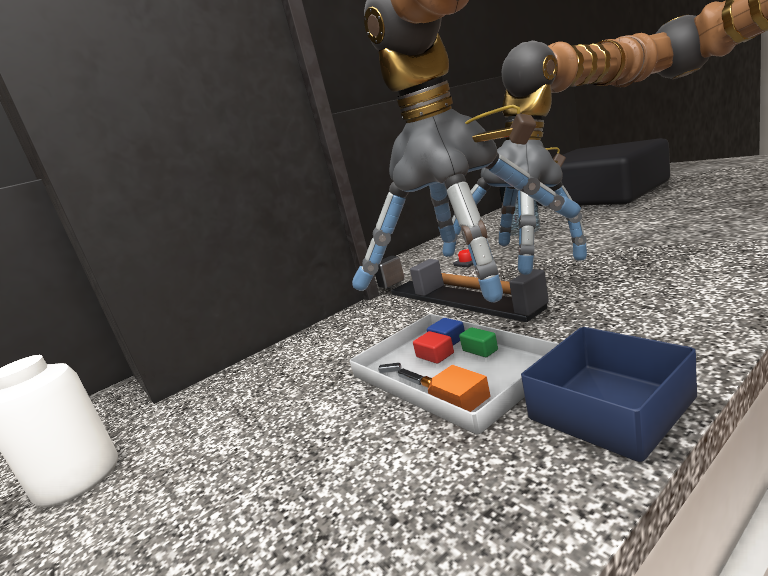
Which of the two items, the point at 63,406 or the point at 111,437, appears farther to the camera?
the point at 111,437

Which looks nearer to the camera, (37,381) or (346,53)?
(37,381)

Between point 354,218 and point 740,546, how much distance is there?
37.11 inches

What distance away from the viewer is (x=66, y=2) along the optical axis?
686mm

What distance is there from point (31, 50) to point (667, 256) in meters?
1.090

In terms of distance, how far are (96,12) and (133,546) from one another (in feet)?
2.428

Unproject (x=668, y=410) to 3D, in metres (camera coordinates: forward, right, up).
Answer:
(0.464, 0.281, -0.121)

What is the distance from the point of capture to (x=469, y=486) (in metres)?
0.470

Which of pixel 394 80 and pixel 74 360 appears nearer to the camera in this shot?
pixel 394 80

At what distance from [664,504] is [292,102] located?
0.855 meters

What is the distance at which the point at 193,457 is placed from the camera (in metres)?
0.638

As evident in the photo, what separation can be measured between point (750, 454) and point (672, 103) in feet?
8.553

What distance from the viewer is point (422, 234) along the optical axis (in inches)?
55.33

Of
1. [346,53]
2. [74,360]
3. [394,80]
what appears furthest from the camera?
[346,53]

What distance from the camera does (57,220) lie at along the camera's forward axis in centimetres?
86.5

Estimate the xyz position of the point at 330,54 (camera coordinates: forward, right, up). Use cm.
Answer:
(141.9, -16.1, 70.4)

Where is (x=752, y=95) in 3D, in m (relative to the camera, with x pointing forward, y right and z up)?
(3.561, 2.787, 1.456)

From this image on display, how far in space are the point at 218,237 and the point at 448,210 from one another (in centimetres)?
43.2

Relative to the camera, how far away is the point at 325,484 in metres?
0.524

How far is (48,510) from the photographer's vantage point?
60.4 cm

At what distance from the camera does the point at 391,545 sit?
42.7cm

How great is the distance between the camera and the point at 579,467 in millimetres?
459

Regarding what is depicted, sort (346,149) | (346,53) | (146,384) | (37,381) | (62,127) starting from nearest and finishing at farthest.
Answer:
(37,381)
(62,127)
(146,384)
(346,149)
(346,53)
